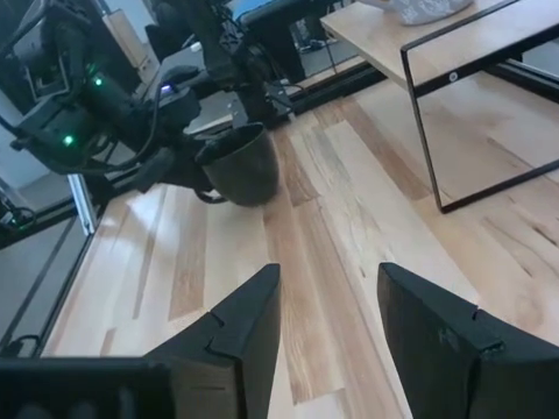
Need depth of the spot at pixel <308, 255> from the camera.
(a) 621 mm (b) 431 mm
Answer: (b) 431 mm
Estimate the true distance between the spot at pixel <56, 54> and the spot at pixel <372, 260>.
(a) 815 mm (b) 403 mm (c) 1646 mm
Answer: (b) 403 mm
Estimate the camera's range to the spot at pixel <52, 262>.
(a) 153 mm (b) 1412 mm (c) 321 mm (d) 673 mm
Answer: (d) 673 mm
